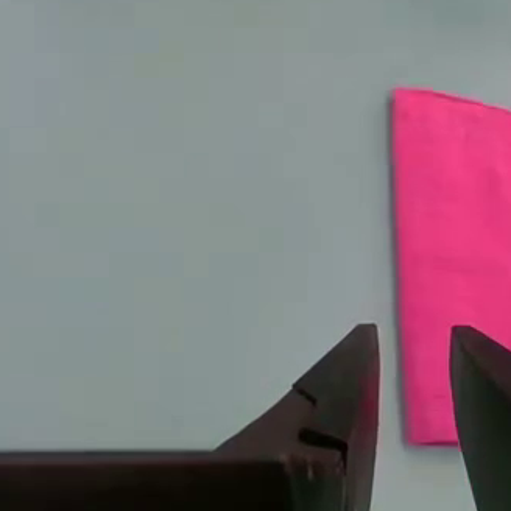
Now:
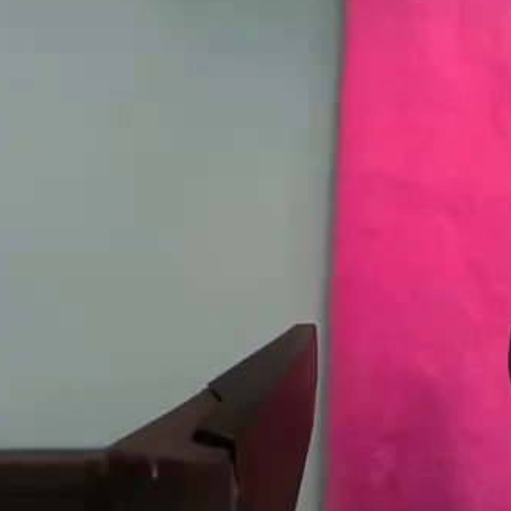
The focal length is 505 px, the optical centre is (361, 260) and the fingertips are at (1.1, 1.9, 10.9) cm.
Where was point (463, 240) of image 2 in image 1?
[476, 290]
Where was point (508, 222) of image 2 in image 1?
[503, 278]
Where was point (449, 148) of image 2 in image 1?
[466, 230]
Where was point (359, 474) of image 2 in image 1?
[422, 414]
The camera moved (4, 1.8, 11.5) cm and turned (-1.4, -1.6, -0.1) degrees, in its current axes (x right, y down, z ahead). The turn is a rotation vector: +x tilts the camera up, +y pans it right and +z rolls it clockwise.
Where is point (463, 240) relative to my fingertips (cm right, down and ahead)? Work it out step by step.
In image 1: (476, 290)
Lens distortion: small
Corrected for the turn = (476, 290) rotated by (1.4, 1.6, 0.1) degrees = (491, 278)
Parallax in y = 278 - 240 = 38 px
Pixels from centre = 278 - 260 = 18 px
Depth = (focal length * move down - pixels from centre * move ahead) / parallax = (505 * 1.8 - 18 * 11.5) / 38 = (909 - 207) / 38 = 702 / 38 = 18.5 cm
Right of the camera = (x - centre x) * depth / focal length = (463 - 361) * 18.5 / 505 = 3.7 cm
Down from the camera = (y - centre y) * depth / focal length = (240 - 260) * 18.5 / 505 = -0.7 cm
From the fingertips = (right, down, depth) - fingertips = (3.7, -0.7, 18.5) - (1.1, 1.9, 10.9) = (2.6, -2.6, 7.6) cm
Between the fingers? no
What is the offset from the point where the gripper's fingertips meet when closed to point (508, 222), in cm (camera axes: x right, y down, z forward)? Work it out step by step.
In image 1: (503, 278)
Lens distortion: small
Corrected for the turn = (503, 278) rotated by (1.4, 1.6, 0.1) degrees = (518, 266)
Parallax in y = 266 - 222 = 44 px
Pixels from centre = 266 - 260 = 6 px
Depth = (focal length * move down - pixels from centre * move ahead) / parallax = (505 * 1.8 - 6 * 11.5) / 44 = (909 - 69) / 44 = 840 / 44 = 19.1 cm
Right of the camera = (x - centre x) * depth / focal length = (508 - 361) * 19.1 / 505 = 5.6 cm
Down from the camera = (y - centre y) * depth / focal length = (222 - 260) * 19.1 / 505 = -1.4 cm
From the fingertips = (right, down, depth) - fingertips = (5.6, -1.4, 19.1) - (1.1, 1.9, 10.9) = (4.5, -3.3, 8.2) cm
Between the fingers? no
